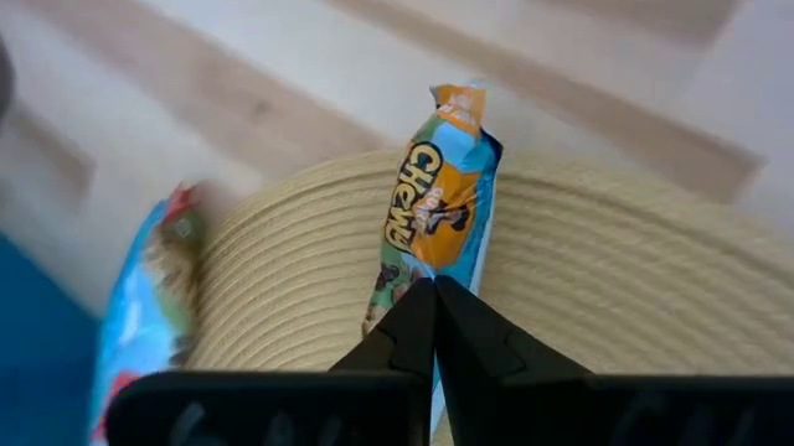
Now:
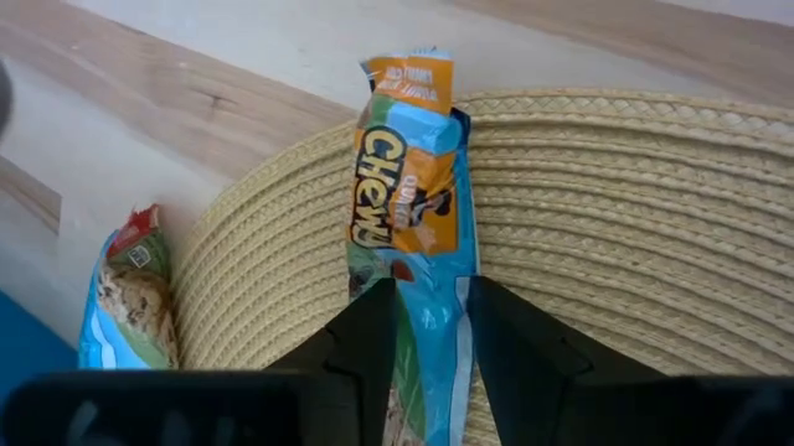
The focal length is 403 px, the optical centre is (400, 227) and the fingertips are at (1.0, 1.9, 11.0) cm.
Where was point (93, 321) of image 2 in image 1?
[130, 280]
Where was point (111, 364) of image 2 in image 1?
[135, 321]
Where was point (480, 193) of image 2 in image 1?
[496, 230]
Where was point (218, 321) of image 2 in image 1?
[242, 295]
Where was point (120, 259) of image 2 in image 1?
[169, 228]
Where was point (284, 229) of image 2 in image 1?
[319, 227]
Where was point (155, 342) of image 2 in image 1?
[181, 306]
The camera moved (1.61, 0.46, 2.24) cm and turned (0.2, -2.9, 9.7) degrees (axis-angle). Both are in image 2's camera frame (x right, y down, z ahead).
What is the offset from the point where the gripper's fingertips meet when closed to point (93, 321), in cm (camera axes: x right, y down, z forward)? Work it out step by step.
In image 1: (130, 280)
Lens distortion: small
With the camera's turn undone = (130, 280) rotated by (-0.2, 2.9, -9.7) degrees = (171, 321)
Disparity in x = 171 - 93 = 78 px
Pixels from centre = 171 - 400 = -229 px
Depth = (focal length · move right - pixels from centre · move ahead) / disparity = (403 · 1.61 - (-229) · 2.24) / 78 = (648.83 - (-512.96)) / 78 = 1161.79 / 78 = 14.9 cm
Right of the camera ≈ -11.5 cm
Down from the camera ≈ 3.5 cm
From the fingertips = (right, down, depth) - fingertips = (-11.5, 3.5, 14.9) - (1.0, 1.9, 11.0) = (-12.5, 1.6, 3.9) cm
Between the fingers? no
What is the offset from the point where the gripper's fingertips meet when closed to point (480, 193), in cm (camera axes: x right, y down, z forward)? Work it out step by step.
In image 1: (496, 230)
Lens distortion: small
With the camera's turn undone = (496, 230) rotated by (-0.2, 2.9, -9.7) degrees = (517, 213)
Disparity in x = 517 - 480 = 37 px
Pixels from centre = 517 - 400 = 117 px
Depth = (focal length · move right - pixels from centre · move ahead) / disparity = (403 · 1.61 - 117 · 2.24) / 37 = (648.83 - 262.08) / 37 = 386.75 / 37 = 10.5 cm
Right of the camera = (x - centre x) · depth / focal length = (480 - 400) · 10.5 / 403 = 2.1 cm
Down from the camera = (y - centre y) · depth / focal length = (193 - 227) · 10.5 / 403 = -0.9 cm
From the fingertips = (right, down, depth) - fingertips = (2.1, -0.9, 10.5) - (1.0, 1.9, 11.0) = (1.1, -2.8, -0.5) cm
Between the fingers? no
